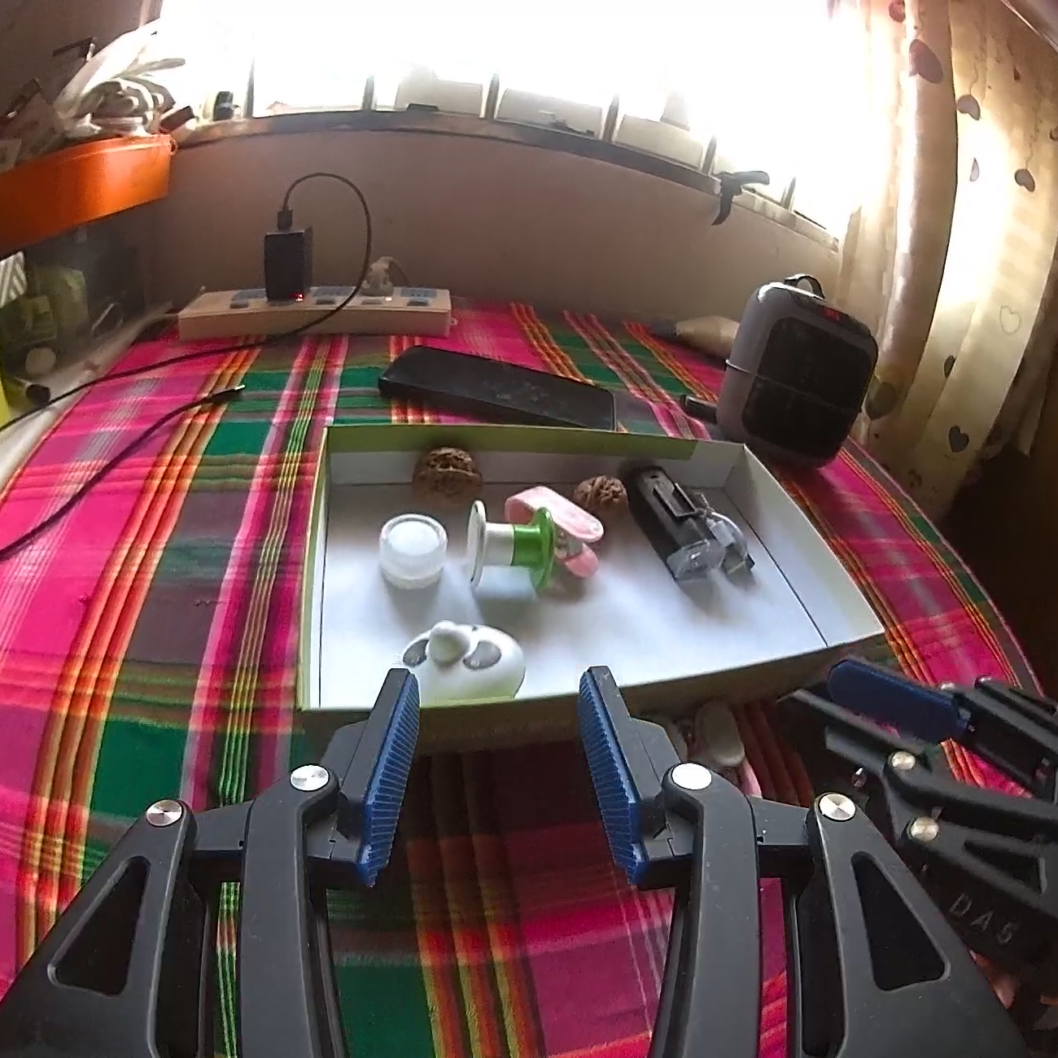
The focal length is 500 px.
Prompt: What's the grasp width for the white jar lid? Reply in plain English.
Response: The white jar lid has a width of 2.7 centimeters.

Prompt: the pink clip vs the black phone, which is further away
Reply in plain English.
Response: Between the pink clip and the black phone, the more distant from the lens is the black phone.

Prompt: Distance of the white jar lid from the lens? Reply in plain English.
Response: The white jar lid lies at roughly 19.5 centimeters from the camera.

